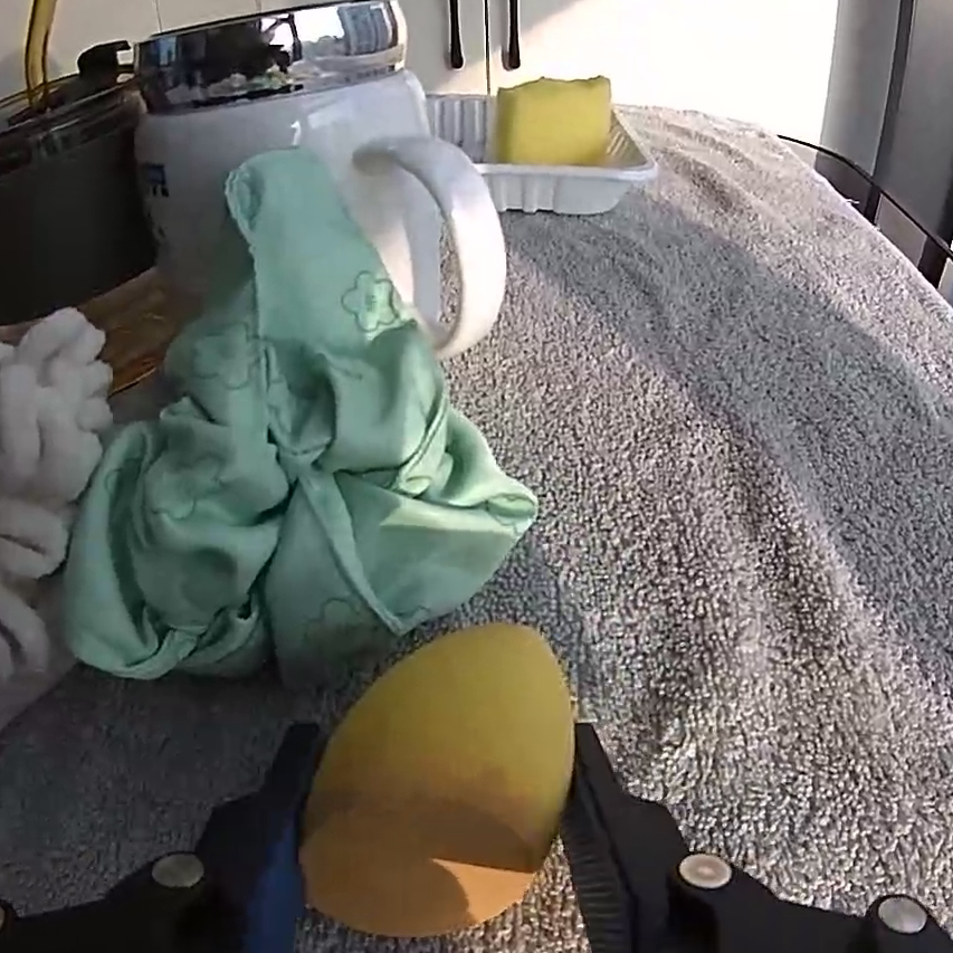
Confirm or deny: the egg-shaped sponge @ [440, 775] is wider than 50 mm. (yes/no)
=> No.
